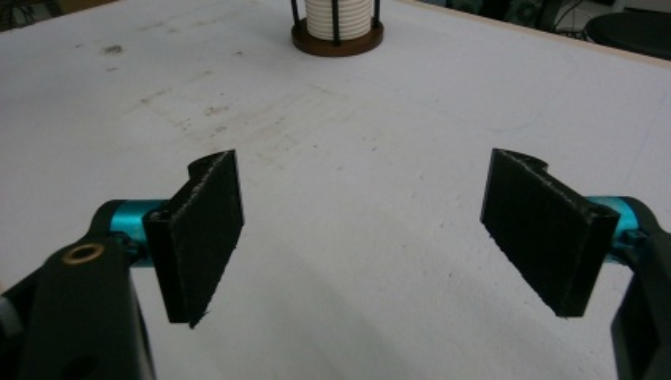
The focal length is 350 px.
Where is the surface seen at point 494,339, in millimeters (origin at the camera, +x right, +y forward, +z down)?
(74, 159, 70)

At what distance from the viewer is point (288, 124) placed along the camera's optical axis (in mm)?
285

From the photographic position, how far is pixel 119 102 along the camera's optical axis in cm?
32.1

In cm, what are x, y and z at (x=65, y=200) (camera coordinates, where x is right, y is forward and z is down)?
(-18.4, 23.3, 0.7)

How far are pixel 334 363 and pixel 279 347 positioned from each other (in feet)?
0.088

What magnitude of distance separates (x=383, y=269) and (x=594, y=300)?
0.105 meters

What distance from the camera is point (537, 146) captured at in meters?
0.253

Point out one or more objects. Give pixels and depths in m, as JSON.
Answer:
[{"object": "holder", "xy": [336, 37], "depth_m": 0.358}]

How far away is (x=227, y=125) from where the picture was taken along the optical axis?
0.937ft

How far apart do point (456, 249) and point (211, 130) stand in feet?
0.683

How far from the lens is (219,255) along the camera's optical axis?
0.091 metres

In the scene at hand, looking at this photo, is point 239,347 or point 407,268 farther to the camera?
point 407,268

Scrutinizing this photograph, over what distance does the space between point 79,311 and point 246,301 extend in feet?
0.424

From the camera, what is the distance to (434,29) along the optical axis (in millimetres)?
409

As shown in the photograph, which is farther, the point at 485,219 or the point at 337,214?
the point at 337,214

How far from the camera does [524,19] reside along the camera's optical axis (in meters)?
1.539

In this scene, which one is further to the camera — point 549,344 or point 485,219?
point 549,344

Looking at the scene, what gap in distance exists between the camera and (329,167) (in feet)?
0.806
